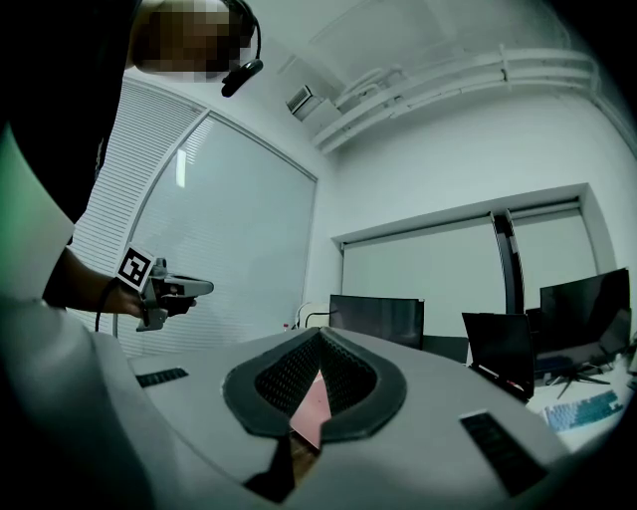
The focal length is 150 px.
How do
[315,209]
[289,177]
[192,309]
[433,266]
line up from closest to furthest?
[192,309], [433,266], [289,177], [315,209]

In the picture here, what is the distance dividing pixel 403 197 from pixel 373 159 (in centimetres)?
64.8

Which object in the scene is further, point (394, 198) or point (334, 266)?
point (334, 266)

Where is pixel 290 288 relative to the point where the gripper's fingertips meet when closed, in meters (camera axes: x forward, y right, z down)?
(1.004, -0.223, 0.209)

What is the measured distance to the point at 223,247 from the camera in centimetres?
81.3

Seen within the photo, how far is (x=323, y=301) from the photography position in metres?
1.33

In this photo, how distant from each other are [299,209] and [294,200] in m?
0.09

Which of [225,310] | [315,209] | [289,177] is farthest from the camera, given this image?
[315,209]

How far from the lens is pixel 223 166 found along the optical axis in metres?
0.84

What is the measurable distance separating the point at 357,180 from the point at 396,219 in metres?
0.69

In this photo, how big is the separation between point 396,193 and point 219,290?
4.737 ft

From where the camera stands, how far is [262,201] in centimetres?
103.7

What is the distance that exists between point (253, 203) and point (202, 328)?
851 millimetres

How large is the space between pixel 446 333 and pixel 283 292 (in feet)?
3.80

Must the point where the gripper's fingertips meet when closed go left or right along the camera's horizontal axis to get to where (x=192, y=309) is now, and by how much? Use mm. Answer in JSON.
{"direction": "left", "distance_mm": 675}

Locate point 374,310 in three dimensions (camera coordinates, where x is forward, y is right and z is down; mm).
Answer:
(804, 309, 323)

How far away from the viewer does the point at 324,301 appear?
4.390 feet

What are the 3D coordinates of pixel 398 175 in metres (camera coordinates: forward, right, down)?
(1.138, 0.677, -0.677)

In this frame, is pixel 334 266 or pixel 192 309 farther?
pixel 334 266

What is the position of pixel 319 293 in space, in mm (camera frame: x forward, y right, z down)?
(1307, -5, 351)

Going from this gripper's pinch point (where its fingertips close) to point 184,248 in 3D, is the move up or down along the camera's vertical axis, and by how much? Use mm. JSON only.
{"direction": "up", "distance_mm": 81}

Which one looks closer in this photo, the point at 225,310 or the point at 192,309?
the point at 192,309

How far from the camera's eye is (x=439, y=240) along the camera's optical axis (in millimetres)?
926

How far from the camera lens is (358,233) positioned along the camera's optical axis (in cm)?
133.3

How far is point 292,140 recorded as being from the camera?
1.31m

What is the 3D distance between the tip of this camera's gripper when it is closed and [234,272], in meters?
0.90

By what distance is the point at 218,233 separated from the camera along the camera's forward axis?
2.621ft
